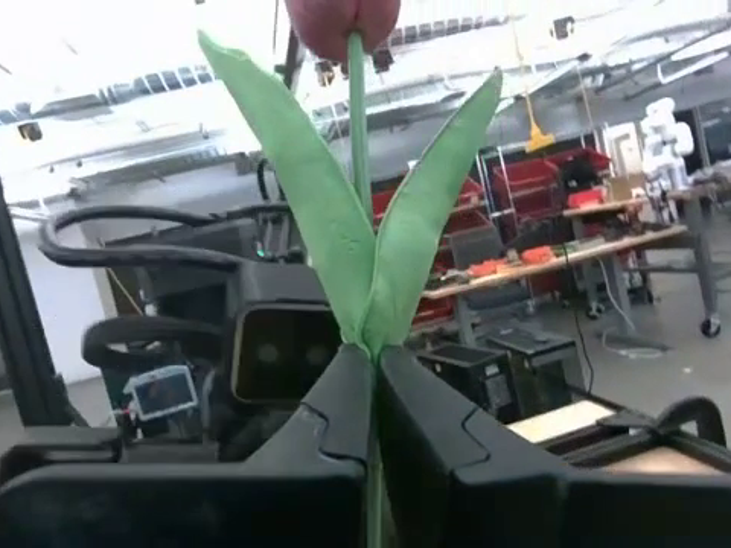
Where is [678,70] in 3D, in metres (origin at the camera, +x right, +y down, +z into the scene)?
(3.046, -1.988, 5.032)

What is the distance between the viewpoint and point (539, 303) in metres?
4.79

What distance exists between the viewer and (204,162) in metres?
4.70

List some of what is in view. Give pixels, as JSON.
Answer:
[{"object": "red tulip", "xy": [293, 168]}]

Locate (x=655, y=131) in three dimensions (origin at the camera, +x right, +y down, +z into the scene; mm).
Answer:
(1843, -909, 3274)

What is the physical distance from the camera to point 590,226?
13.189 ft

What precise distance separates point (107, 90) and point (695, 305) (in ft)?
16.76

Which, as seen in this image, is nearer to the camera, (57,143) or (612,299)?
(612,299)

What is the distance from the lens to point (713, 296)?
333.0 cm

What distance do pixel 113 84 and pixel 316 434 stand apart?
4820mm

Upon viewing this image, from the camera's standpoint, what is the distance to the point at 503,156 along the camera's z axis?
484.9 cm

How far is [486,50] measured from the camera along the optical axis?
475.9cm

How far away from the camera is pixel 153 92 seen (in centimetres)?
422.1

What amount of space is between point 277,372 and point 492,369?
2.20 meters

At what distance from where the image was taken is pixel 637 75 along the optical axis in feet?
16.52

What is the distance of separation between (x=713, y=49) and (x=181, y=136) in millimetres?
5161

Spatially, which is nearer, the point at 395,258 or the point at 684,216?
the point at 395,258

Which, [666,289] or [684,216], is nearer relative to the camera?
[684,216]
